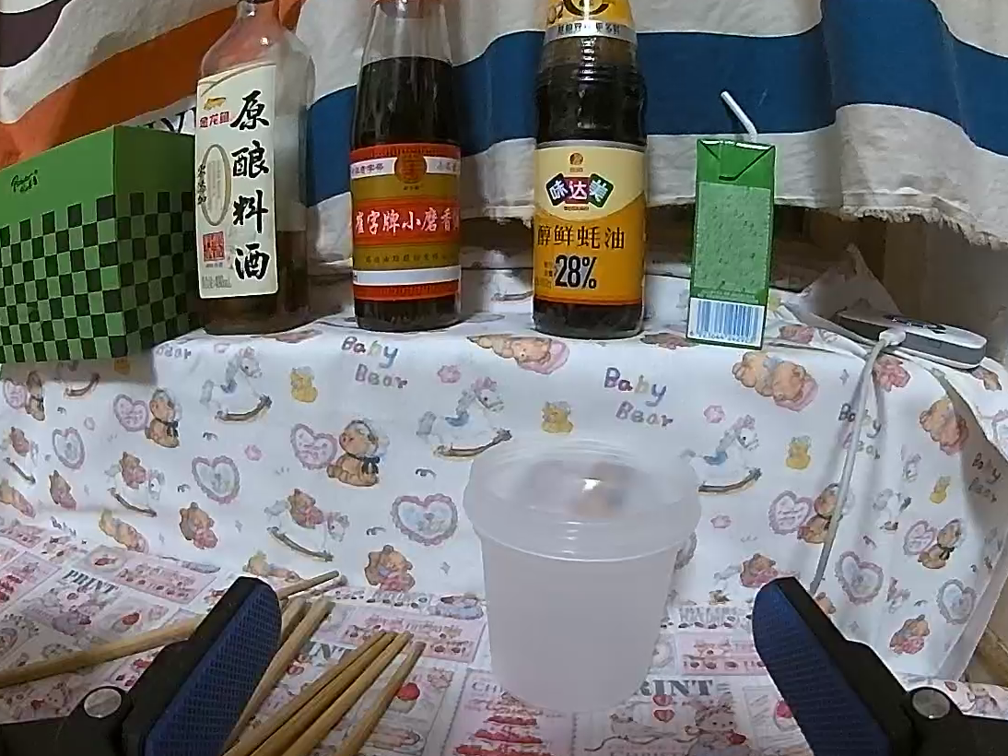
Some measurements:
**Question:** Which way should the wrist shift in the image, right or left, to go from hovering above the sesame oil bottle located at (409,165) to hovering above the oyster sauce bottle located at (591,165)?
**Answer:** Right.

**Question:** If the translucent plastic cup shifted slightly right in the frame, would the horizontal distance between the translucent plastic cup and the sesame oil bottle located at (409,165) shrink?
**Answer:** No.

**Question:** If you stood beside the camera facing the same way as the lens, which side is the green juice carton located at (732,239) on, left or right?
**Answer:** Right.

